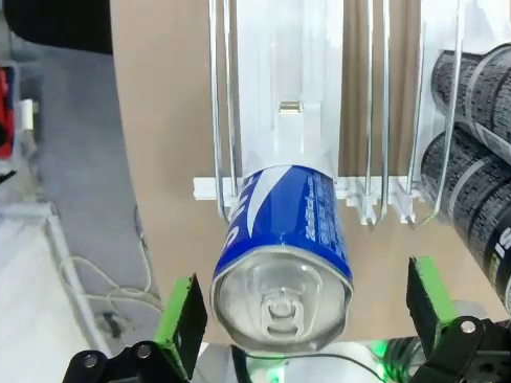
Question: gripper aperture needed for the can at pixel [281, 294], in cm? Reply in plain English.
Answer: About 4.4 cm across.

